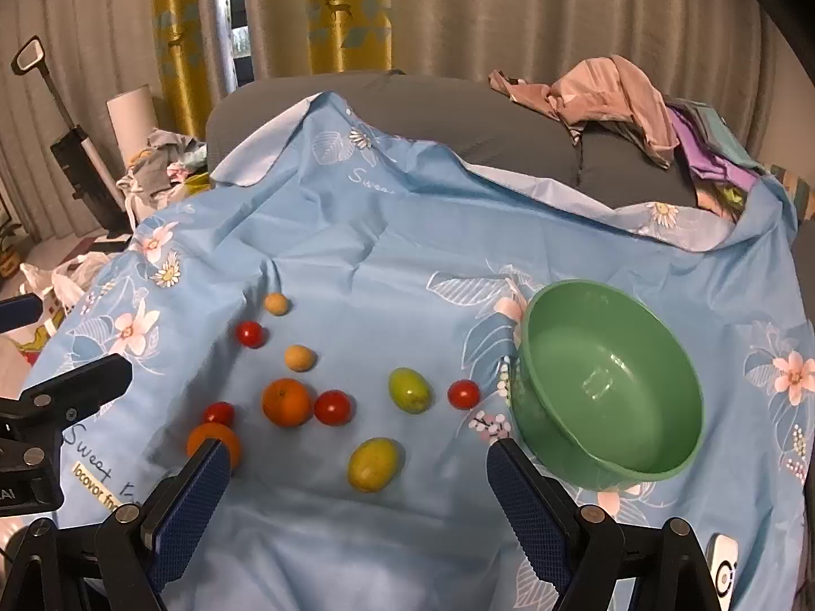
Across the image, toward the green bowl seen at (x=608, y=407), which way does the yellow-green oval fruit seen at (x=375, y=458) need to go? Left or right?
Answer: Right
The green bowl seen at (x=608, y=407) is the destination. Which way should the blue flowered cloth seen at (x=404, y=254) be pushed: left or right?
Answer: Right
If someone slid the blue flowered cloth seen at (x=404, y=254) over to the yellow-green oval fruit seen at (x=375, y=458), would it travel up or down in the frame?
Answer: Down
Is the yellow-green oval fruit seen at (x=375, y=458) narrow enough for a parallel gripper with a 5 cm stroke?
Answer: Yes
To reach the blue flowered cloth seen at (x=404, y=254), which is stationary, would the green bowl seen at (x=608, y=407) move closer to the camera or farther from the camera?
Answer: Farther
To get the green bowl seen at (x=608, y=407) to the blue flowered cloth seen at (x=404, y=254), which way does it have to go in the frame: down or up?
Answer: Up
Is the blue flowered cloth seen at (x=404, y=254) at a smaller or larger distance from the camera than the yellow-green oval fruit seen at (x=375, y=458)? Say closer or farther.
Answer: Farther
